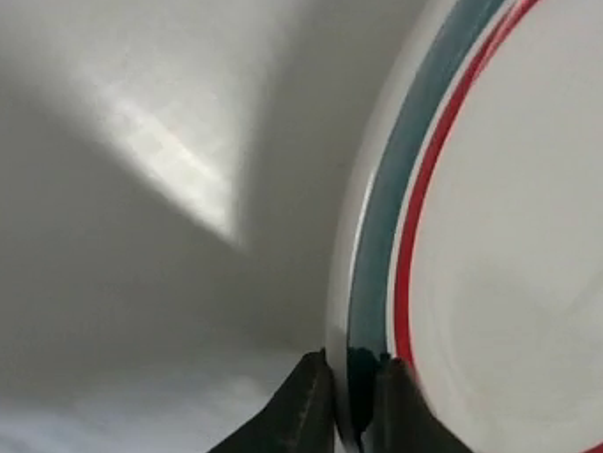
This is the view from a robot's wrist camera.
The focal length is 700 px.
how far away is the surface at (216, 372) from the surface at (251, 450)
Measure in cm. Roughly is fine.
5cm
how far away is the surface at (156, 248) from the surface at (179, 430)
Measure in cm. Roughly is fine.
4cm
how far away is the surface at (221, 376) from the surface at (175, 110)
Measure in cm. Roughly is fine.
5cm
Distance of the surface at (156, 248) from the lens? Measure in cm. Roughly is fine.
13cm
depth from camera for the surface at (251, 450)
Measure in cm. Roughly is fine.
9cm
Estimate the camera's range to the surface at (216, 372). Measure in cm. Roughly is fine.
14cm
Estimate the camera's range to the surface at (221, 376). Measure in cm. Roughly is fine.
15cm
